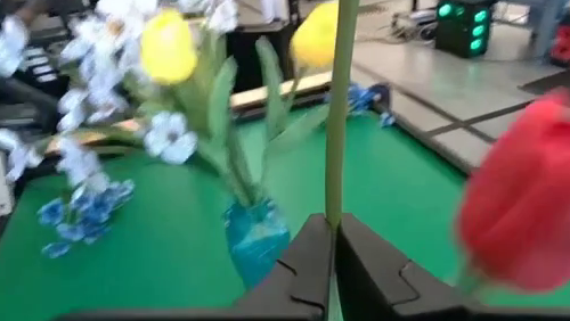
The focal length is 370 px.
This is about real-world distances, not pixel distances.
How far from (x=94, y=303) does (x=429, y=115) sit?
245.1cm

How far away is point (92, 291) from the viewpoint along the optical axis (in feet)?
1.615

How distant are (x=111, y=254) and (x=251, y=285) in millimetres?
254

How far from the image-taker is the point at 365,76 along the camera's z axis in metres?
3.270

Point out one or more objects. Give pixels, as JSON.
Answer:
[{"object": "red blossom", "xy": [554, 189]}, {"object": "thin green stem", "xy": [334, 183]}]

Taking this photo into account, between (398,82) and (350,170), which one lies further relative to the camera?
(398,82)

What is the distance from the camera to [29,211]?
0.673 meters

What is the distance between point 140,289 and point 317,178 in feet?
1.069

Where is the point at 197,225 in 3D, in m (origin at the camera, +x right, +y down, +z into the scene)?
(-0.136, 0.102, 0.580)

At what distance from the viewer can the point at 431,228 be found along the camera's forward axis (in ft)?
1.679

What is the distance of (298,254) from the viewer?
76mm

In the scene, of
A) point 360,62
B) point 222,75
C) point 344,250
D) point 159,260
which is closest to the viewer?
point 344,250

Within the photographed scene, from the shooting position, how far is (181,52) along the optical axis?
229 mm

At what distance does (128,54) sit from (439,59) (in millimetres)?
3614

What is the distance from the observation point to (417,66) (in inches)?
130.03

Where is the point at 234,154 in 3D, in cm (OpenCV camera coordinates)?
(-4.4, -0.5, 32.3)

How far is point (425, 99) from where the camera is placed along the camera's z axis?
2.737 metres

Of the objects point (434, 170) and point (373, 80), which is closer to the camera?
point (434, 170)
